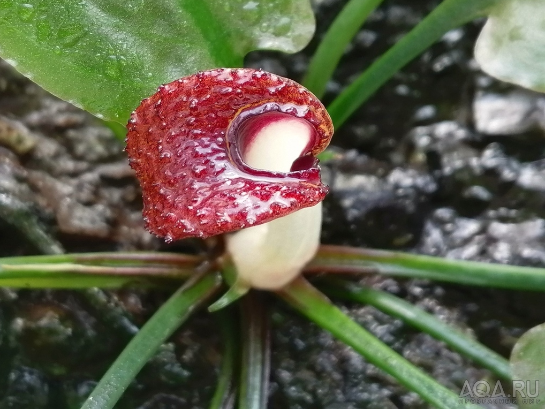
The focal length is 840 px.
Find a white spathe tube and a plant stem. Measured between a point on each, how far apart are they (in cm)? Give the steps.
White spathe tube: pixel (284, 233), depth ≈ 9.7 cm
Plant stem: pixel (425, 325), depth ≈ 9.7 cm
Difference across the image ≈ 1.9 cm
Depth difference = 9.7 − 9.7 = 0.0 cm
Distance = √(difference across the image² + depth difference²) = √(1.9² + 0.0²) = 1.9 cm
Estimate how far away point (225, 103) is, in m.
0.078
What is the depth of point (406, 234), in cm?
11.4
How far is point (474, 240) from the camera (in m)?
0.111
